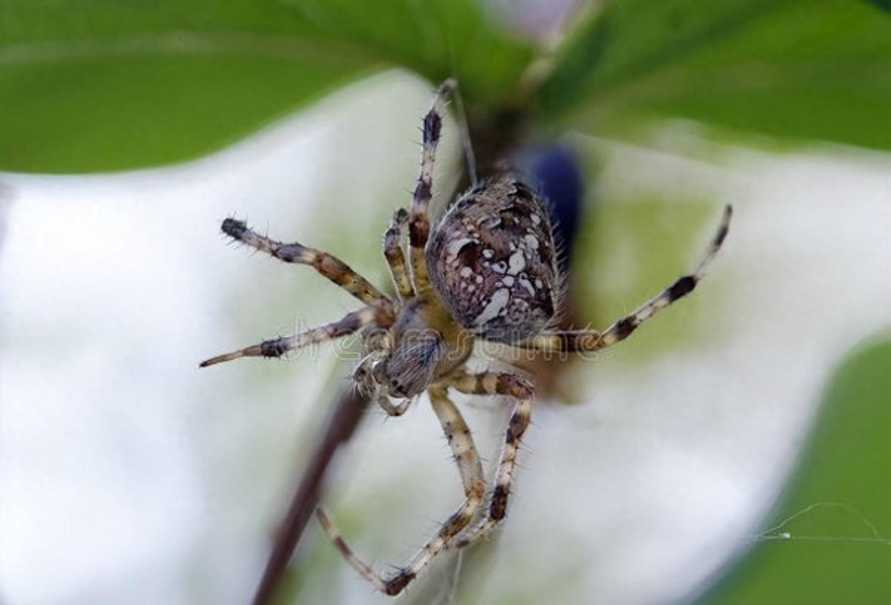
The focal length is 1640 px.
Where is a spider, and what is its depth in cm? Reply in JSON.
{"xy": [450, 317], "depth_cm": 10.9}
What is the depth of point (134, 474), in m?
0.14
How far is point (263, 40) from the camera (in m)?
0.09
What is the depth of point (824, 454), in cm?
8.5
